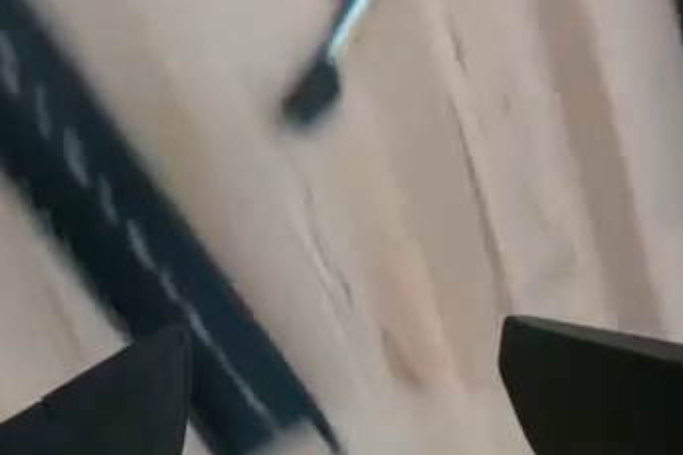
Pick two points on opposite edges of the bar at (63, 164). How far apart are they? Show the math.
Actual size ≈ 5.3 cm
Opposite edges: (23, 195), (115, 126)
Apparent size = √((115 - 23)² + (195 - 126)²) = 115 px
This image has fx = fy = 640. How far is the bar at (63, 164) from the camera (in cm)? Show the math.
Depth = focal length · actual size / apparent size = 640 · 5.3 / 115 = 29.5 cm
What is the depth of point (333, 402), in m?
0.34
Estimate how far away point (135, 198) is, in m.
0.31
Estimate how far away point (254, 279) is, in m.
0.33
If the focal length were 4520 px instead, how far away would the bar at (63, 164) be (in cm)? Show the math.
Depth = focal length · actual size / apparent size = 4520 · 5.3 / 115 = 208.3 cm
